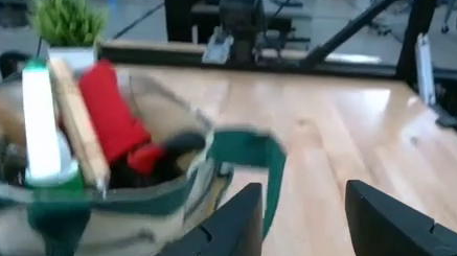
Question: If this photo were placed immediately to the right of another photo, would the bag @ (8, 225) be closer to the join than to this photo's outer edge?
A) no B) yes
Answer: B

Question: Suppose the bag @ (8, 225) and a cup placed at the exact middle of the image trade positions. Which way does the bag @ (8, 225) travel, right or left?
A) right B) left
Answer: A

